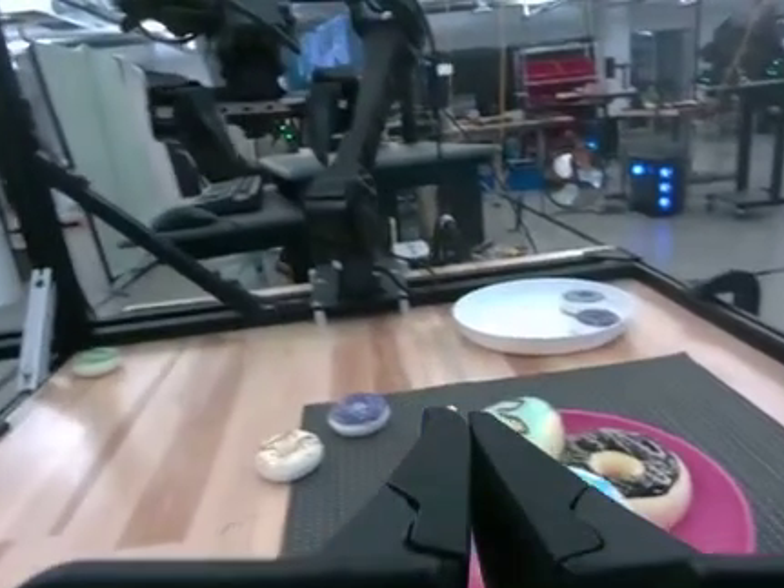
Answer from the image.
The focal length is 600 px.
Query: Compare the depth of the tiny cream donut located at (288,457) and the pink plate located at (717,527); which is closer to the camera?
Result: the pink plate
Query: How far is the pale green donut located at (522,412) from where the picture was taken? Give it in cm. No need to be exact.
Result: about 37 cm
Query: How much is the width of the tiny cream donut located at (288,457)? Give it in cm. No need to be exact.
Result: about 5 cm
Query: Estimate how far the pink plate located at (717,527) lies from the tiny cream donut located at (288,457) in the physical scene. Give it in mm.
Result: about 274 mm
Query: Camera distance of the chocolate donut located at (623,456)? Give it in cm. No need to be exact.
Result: about 36 cm
